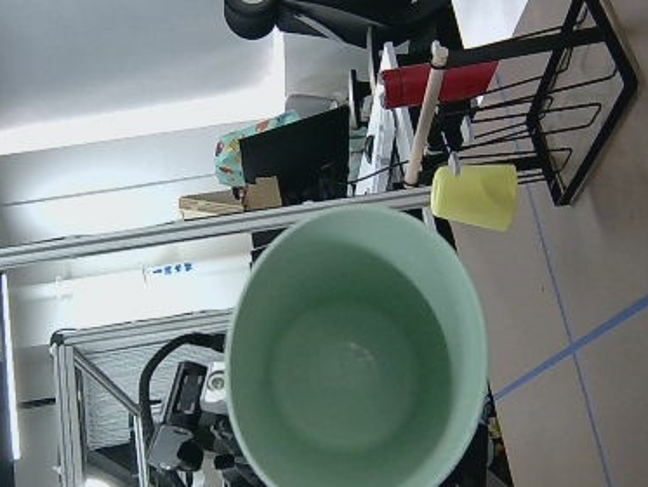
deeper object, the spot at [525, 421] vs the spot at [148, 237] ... spot at [148, 237]
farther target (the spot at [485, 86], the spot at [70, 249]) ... spot at [70, 249]
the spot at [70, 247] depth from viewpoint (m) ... 1.4
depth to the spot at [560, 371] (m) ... 1.1
